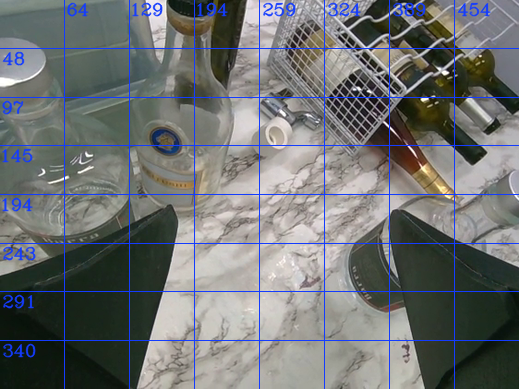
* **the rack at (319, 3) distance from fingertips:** 0.36 m
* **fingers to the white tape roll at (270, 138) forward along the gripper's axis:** 0.25 m
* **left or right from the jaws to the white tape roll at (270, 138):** left
